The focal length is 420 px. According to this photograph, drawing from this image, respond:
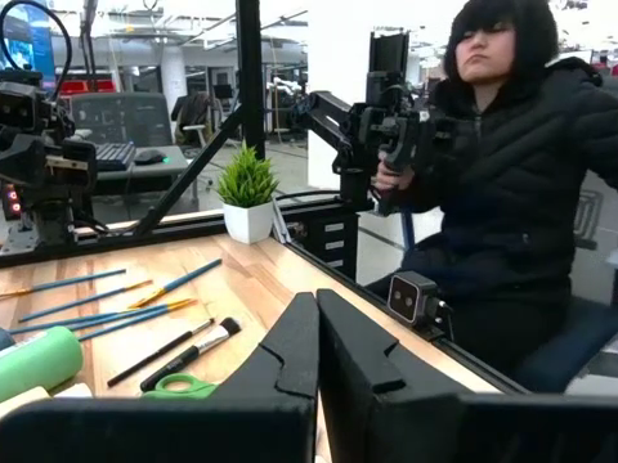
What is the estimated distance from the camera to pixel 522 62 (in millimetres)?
725

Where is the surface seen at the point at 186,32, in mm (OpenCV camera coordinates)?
(-1077, -1736, 3563)

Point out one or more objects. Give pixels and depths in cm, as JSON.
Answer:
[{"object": "seated person", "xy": [515, 169], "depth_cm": 72.4}]

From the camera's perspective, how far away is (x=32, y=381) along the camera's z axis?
31.8 centimetres

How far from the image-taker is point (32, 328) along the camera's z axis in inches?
17.84

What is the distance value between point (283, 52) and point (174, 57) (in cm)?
102.6

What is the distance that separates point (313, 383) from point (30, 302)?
58.3 centimetres

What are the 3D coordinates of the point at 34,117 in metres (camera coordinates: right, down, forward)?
(-0.337, -0.140, 0.483)

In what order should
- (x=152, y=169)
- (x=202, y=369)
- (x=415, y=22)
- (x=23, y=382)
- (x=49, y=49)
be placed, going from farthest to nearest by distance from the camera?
1. (x=415, y=22)
2. (x=49, y=49)
3. (x=152, y=169)
4. (x=202, y=369)
5. (x=23, y=382)

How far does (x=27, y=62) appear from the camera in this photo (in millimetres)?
1206

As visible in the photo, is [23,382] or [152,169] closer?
[23,382]

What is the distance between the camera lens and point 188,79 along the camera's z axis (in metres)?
3.69

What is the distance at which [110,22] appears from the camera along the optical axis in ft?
10.94

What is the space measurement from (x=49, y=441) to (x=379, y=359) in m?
0.05

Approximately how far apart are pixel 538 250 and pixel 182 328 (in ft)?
1.97

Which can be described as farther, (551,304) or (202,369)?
(551,304)

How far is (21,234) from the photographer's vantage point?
2.266ft

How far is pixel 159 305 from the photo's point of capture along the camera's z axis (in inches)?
20.09
